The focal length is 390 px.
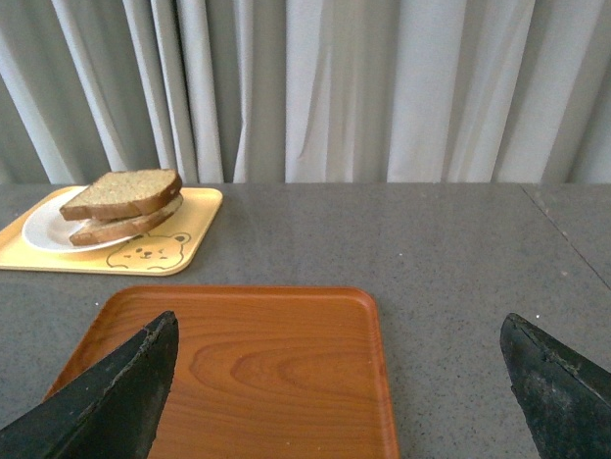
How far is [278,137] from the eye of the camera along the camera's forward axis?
691 millimetres

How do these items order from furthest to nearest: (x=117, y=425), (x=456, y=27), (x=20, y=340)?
(x=456, y=27) → (x=20, y=340) → (x=117, y=425)

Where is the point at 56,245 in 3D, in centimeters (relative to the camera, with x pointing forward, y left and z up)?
(54.2, 34.8, -2.3)

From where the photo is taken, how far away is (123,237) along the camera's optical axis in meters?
0.519

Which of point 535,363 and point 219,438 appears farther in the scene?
point 219,438

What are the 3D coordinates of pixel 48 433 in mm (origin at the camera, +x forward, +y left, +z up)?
(60, 40, -32)

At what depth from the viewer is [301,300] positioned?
0.454 metres

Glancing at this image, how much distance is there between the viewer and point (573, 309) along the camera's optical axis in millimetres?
434

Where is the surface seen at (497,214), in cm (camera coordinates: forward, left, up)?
(61.1, -30.3, 2.4)

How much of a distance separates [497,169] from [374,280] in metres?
0.367

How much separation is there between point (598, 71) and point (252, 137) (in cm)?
55.9

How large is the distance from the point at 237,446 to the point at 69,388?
28.3cm

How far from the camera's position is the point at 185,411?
0.338 metres

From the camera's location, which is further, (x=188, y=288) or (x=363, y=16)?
(x=363, y=16)

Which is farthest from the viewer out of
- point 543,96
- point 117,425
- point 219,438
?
point 543,96

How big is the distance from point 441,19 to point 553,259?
359mm

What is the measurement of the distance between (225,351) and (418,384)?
190 millimetres

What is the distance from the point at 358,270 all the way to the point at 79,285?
1.168 feet

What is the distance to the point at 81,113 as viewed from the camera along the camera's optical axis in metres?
0.691

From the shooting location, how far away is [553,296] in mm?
453

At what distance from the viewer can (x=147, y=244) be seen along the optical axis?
1.836ft

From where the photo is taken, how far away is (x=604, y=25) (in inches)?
21.61

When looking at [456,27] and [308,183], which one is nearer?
[456,27]
